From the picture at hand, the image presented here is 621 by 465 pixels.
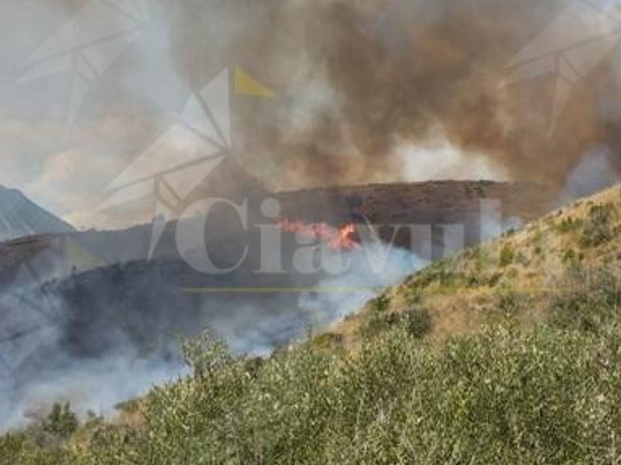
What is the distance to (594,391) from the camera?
708cm

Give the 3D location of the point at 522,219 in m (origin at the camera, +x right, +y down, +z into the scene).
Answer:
(24.90, -1.54, 78.25)

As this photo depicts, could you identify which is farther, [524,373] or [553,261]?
[553,261]

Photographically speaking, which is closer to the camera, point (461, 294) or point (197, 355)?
point (197, 355)

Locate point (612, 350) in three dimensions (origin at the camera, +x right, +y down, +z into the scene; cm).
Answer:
(398, 155, 888)

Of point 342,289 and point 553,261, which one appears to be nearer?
point 553,261

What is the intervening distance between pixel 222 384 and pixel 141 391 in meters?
58.0

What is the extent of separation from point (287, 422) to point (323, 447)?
0.61 m

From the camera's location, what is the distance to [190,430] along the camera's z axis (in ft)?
27.6

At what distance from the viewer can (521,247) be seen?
38110 millimetres

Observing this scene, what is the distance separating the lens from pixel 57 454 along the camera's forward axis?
18646 millimetres

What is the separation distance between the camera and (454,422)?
752 centimetres

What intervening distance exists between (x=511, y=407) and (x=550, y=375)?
78 cm

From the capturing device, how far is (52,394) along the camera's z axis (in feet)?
235

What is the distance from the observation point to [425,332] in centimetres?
2828

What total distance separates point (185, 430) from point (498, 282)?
92.9ft

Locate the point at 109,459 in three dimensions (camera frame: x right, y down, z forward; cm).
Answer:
(-267, 302, 953)

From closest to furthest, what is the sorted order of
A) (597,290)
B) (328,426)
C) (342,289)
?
(328,426) < (597,290) < (342,289)

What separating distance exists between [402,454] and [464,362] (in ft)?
12.0

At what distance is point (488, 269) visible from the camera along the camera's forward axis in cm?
3738

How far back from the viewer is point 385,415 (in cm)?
692

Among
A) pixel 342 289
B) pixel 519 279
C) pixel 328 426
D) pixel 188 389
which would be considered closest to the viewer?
pixel 328 426

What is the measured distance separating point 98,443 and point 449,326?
62.3ft
